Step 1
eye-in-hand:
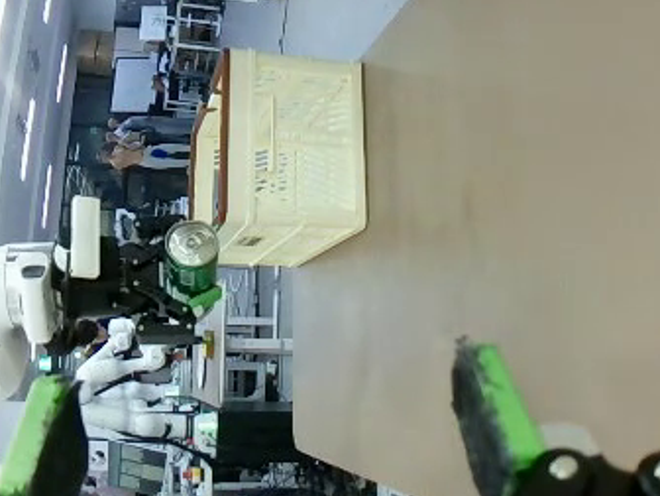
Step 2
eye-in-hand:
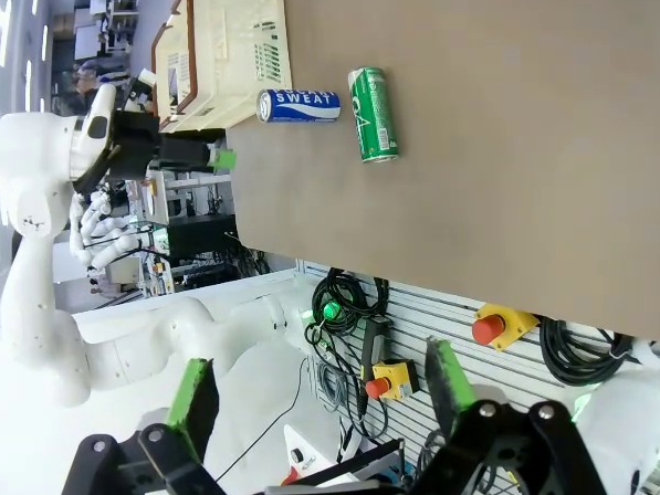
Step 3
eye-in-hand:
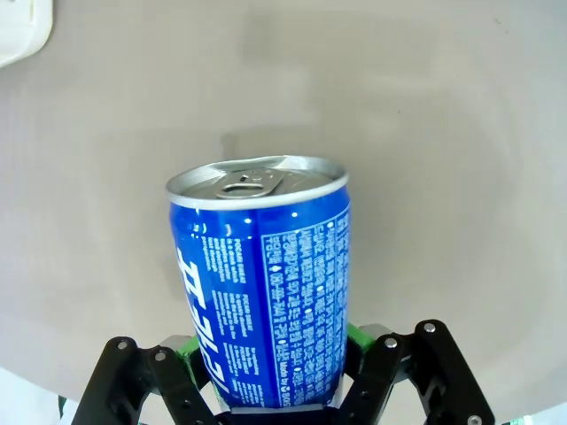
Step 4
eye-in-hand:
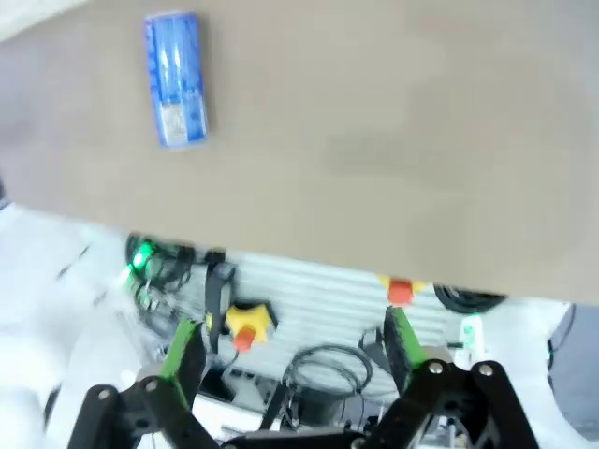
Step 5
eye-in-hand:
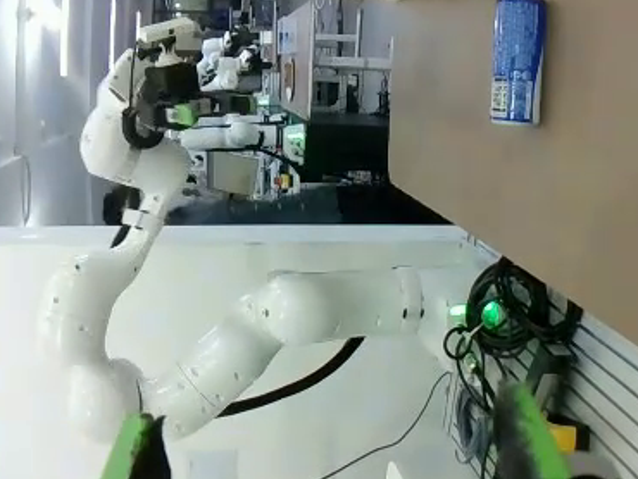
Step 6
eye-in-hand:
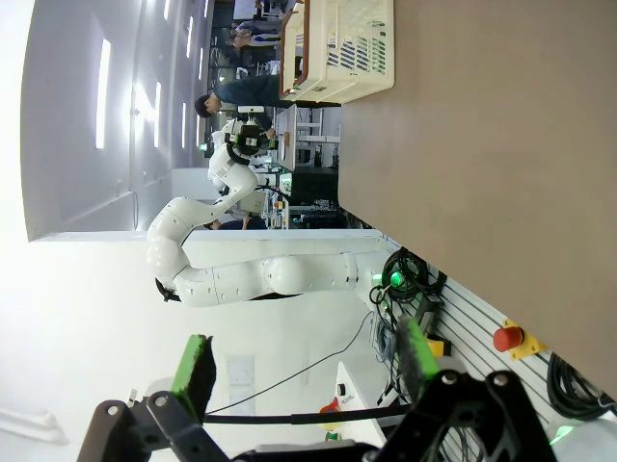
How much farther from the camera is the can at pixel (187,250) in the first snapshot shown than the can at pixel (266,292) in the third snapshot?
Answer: 632 mm
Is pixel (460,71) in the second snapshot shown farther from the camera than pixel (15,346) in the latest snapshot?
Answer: Nope
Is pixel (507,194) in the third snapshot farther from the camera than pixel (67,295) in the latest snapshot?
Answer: Nope
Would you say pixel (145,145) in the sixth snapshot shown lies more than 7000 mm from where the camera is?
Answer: Nope
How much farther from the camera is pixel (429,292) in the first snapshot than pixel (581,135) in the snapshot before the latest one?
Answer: 239 mm
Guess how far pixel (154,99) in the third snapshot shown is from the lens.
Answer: 127 mm
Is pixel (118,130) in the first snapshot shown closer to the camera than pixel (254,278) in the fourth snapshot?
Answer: Nope
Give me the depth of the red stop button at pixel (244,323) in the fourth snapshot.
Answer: 644 mm
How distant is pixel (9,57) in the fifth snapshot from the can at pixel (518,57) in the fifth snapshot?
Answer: 3671 mm
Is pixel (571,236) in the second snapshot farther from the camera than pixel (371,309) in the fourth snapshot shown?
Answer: Nope
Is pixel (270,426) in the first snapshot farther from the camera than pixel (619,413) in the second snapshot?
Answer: Yep
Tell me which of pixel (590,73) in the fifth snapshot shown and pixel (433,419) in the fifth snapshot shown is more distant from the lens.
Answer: Pixel (433,419) in the fifth snapshot shown
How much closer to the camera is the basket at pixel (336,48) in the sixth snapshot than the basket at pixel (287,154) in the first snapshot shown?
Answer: 290 mm
